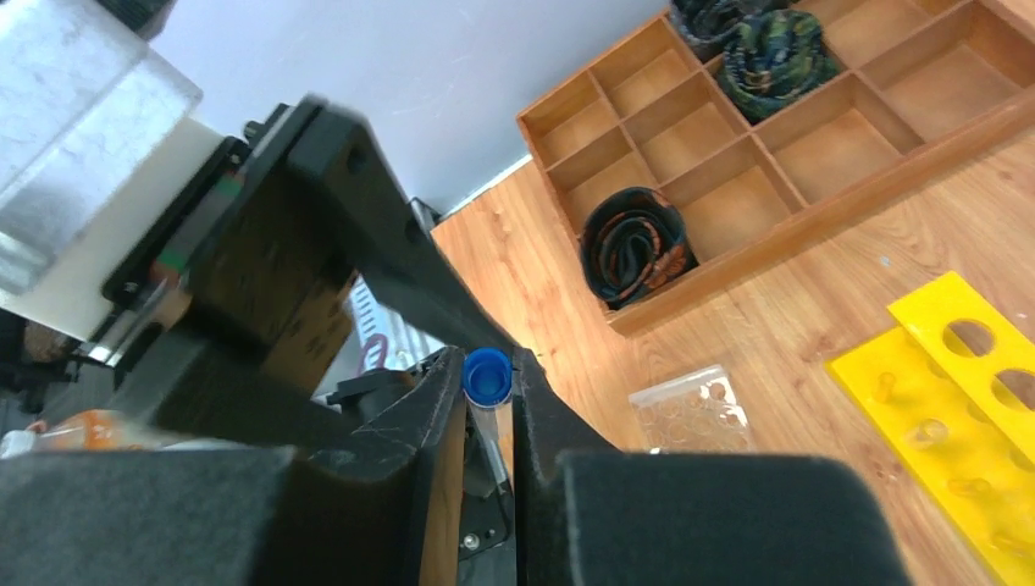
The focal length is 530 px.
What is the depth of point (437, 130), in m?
0.587
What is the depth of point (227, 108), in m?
0.493
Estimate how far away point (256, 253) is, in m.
0.137
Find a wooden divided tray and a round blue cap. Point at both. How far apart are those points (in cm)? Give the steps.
Wooden divided tray: pixel (820, 149), depth: about 43.3 cm
Round blue cap: pixel (486, 365), depth: about 12.7 cm
Difference in the image plane: about 29.5 cm
Depth difference = 43.3 - 12.7 = 30.6 cm
Total distance = sqrt(difference in the image plane^2 + depth difference^2) = sqrt(29.5^2 + 30.6^2) = 42.5 cm
